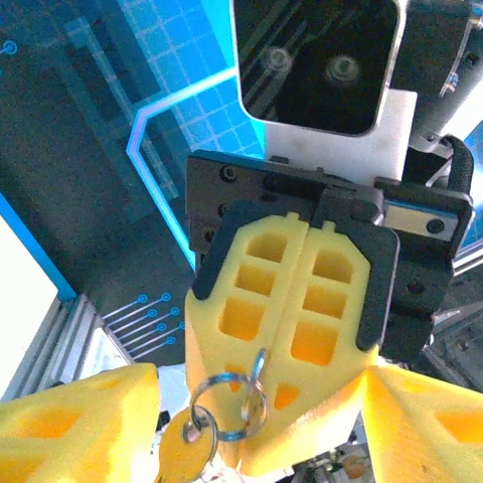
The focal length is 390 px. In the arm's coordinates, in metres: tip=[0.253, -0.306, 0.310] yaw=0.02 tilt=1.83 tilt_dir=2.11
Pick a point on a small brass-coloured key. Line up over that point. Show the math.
Small brass-coloured key: at (179, 458)
Going straight down, the gripper lands at: (259, 384)
Error right in the picture ~ 0.002 m
Error up in the picture ~ -0.016 m
Picture right, in the arm's axes = (cos(yaw), sin(yaw)) = (cos(0.02), sin(0.02)) = (1.000, 0.020)
Picture up, in the arm's axes = (-sin(yaw), cos(yaw)) = (-0.020, 1.000)
Move = error right * picture right + error up * picture up = 0.002 * (1.000, 0.020) + (-0.016) * (-0.020, 1.000) = (0.002, -0.016) m
Goal = tip + move = (0.253, -0.306) + (0.002, -0.016) = (0.255, -0.322) m
Distance to move = sqrt(0.002**2 + (-0.016)**2) = 0.016 m
Lined up before moving (within 0.02 m)? 0.016 < 0.02, so yes
